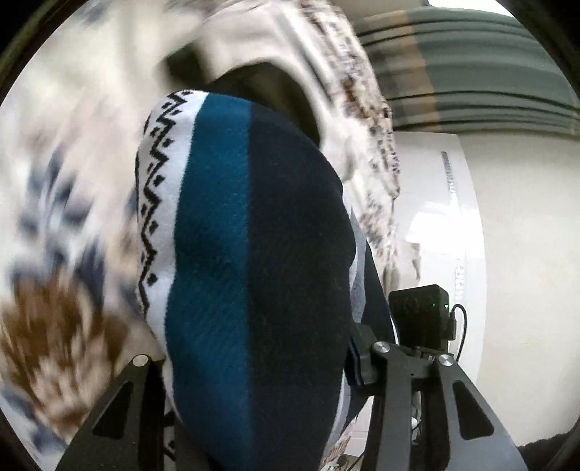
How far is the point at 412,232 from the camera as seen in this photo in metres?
0.90

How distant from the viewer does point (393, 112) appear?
110.0 cm

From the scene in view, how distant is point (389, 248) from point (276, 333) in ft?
2.43

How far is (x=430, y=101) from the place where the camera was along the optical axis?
3.018 feet

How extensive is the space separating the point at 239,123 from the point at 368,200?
21.80 inches

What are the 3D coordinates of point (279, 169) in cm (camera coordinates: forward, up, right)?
(6.8, 2.5, -0.4)

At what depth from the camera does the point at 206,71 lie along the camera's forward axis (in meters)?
0.16

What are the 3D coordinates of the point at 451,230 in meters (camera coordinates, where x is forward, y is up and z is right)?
(0.824, 0.078, 0.741)

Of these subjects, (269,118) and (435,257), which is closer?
(269,118)

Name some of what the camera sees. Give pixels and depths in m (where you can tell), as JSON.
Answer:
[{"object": "green striped drape", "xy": [471, 73]}, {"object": "cream patterned cover", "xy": [65, 217]}, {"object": "knit garment", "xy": [254, 254], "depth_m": 0.060}]

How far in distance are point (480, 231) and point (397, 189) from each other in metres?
0.48

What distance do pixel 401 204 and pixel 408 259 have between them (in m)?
0.32

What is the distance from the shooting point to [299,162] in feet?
0.24

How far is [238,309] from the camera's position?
0.06m

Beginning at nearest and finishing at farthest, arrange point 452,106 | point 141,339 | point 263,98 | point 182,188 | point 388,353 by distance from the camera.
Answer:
point 182,188
point 388,353
point 141,339
point 263,98
point 452,106

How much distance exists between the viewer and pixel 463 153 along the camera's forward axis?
3.056ft

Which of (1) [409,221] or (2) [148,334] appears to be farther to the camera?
(1) [409,221]

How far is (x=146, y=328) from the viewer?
0.14 m
